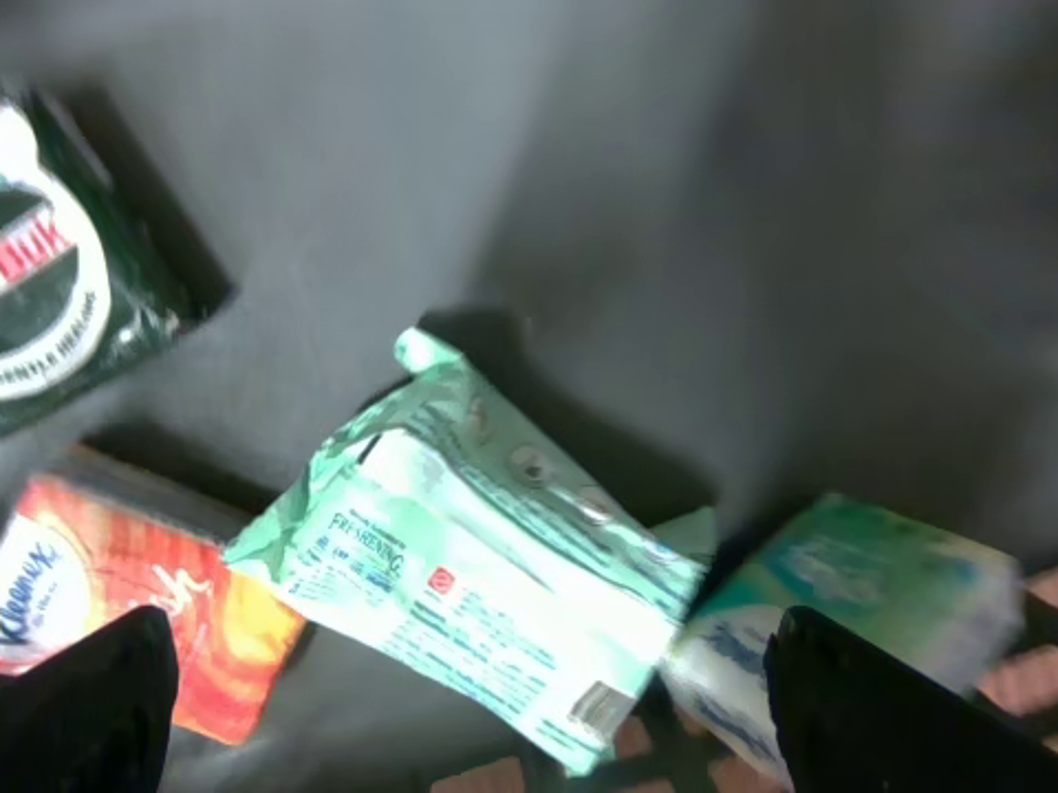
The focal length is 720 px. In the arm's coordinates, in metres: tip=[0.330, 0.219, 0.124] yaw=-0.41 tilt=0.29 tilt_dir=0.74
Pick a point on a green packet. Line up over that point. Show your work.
Green packet: at (444, 542)
Spot straight below the gripper: (425, 490)
Gap right in the picture ≈ 0.004 m
Gap up in the picture ≈ -0.012 m
Picture right, in the arm's axes = (cos(yaw), sin(yaw)) = (cos(-0.41), sin(-0.41)) = (0.917, -0.399)
Picture up, in the arm's axes = (-sin(yaw), cos(yaw)) = (0.399, 0.917)
Move = gap right × picture right + gap up × picture up = 0.004 × (0.917, -0.399) + (-0.012) × (0.399, 0.917) = (-0.001, -0.013) m
Target = tip + move = (0.330, 0.219) + (-0.001, -0.013) = (0.329, 0.206) m
Distance to move = √((-0.001)² + (-0.013)²) = 0.013 m
Lined up before moving (within 0.02 m)? 0.013 < 0.02, so yes
